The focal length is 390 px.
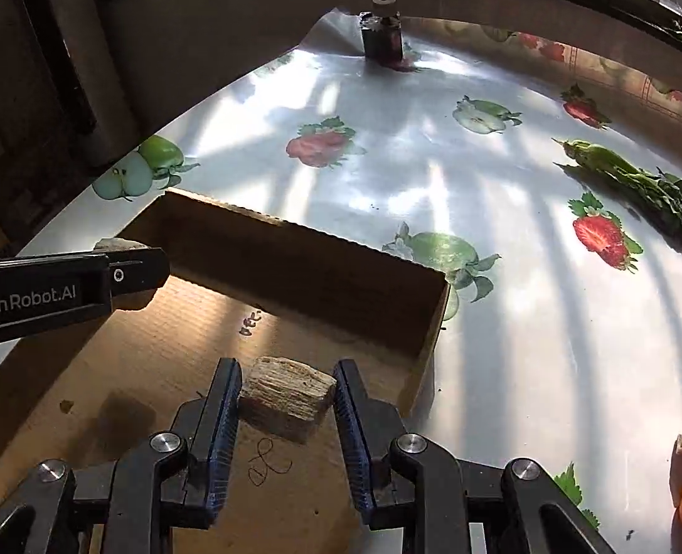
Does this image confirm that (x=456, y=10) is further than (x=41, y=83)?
No

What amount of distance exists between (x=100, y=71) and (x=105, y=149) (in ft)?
1.303

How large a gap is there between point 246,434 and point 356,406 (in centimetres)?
11.1

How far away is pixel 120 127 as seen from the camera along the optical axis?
1.580 metres

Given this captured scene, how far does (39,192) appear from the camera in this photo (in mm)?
1234

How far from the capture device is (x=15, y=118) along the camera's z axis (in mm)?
1179

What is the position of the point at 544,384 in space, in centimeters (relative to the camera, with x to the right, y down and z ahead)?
(12.0, 6.1, 19.5)

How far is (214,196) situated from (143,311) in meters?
0.122

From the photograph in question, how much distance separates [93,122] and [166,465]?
6.225ft

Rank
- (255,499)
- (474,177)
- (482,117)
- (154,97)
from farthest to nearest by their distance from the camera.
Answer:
(154,97)
(482,117)
(474,177)
(255,499)

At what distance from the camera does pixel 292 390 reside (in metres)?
0.103

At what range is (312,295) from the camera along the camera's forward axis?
0.233 m

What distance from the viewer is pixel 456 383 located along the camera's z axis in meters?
0.200

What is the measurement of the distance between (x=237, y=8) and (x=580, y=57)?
1.225 m

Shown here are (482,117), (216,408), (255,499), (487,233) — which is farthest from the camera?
(482,117)

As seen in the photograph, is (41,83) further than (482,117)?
Yes

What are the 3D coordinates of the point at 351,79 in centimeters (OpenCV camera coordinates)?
(2.0, -25.2, 44.9)

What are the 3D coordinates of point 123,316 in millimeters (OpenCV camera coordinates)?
(-141, 27, 223)

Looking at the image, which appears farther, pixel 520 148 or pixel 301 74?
pixel 301 74

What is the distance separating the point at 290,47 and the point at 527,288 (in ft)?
4.295

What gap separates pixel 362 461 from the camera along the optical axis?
2.92 inches

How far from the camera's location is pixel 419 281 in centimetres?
20.6

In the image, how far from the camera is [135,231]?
0.238 metres
